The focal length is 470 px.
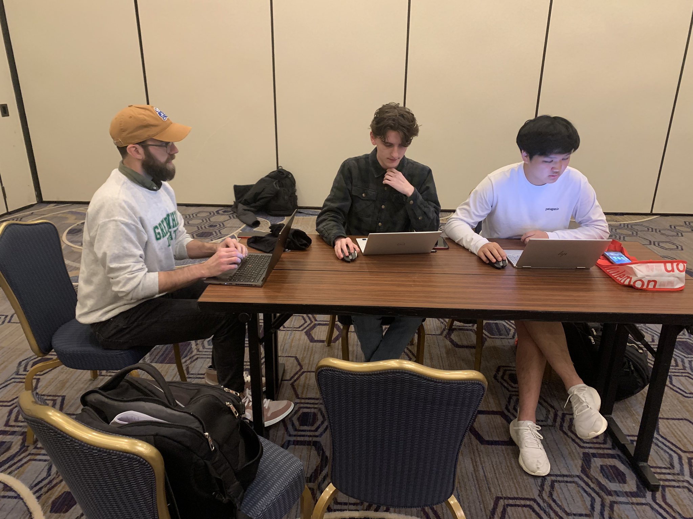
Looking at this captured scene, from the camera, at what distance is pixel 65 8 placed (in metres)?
4.29

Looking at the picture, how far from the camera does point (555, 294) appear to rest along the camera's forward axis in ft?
5.02

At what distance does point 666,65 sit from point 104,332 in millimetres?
4996

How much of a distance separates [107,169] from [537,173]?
438cm

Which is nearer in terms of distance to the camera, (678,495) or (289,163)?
(678,495)

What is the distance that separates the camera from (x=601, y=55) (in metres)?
4.23

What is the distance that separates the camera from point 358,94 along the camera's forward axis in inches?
176

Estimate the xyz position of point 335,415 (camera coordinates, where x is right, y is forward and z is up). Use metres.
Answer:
(-0.02, 1.08, -0.36)

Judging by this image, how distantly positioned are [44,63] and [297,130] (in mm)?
2469

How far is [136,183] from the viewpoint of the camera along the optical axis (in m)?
1.74

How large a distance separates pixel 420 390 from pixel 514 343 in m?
1.76

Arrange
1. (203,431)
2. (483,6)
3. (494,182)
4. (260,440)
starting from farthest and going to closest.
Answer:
(483,6) → (494,182) → (260,440) → (203,431)

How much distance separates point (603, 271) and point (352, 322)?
3.27ft

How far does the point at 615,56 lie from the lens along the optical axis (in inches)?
167

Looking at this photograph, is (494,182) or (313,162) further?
(313,162)

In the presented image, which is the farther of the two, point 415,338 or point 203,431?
point 415,338

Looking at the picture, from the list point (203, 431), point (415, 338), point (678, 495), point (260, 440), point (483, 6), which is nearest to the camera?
point (203, 431)

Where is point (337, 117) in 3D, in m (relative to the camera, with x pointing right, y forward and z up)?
(-0.08, 4.55, 1.39)

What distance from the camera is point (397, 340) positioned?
1.88 metres

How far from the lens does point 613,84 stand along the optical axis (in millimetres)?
4312

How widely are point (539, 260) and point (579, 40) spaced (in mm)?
3461

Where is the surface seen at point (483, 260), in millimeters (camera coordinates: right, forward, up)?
(529, 1801, -5)

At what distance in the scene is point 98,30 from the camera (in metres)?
4.33
